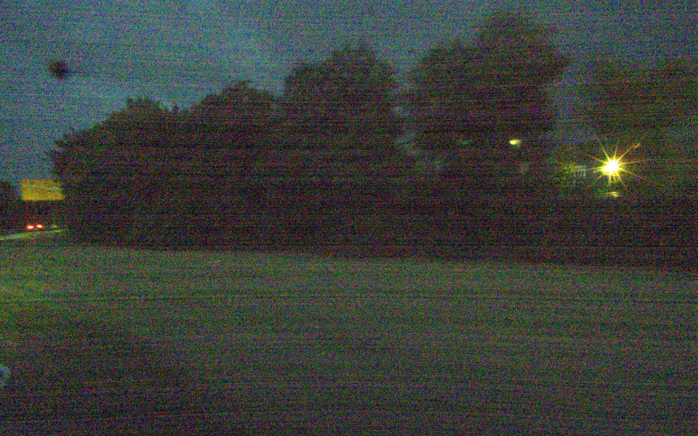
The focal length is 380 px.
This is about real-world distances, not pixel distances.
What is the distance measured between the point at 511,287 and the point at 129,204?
28385 mm

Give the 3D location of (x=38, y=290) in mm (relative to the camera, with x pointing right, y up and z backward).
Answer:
(-6954, -1575, -8347)

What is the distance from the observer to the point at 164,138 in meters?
29.4

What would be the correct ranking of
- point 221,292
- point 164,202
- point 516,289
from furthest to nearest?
point 164,202 → point 516,289 → point 221,292

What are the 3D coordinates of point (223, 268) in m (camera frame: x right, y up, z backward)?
(-4.10, -1.59, -12.28)

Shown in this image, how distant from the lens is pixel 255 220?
993 inches

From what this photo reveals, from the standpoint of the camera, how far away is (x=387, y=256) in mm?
20013

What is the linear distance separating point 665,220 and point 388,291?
13013 mm

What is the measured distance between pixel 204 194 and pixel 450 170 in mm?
16815

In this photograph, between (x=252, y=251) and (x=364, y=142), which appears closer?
(x=364, y=142)

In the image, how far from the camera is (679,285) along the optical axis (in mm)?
9757

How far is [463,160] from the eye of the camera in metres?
17.6

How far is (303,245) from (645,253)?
55.9 feet

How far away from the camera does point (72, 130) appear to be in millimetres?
42037

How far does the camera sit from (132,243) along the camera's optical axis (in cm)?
3052

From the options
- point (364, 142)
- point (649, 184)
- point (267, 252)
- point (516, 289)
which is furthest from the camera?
point (267, 252)

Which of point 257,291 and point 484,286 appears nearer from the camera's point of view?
point 257,291

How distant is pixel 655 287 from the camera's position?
9130mm

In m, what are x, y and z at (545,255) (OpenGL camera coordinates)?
(8.61, -1.58, -16.60)

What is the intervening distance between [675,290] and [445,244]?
986cm

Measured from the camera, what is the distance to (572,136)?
69.8 feet

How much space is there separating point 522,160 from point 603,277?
9830 mm

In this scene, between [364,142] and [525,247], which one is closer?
[525,247]
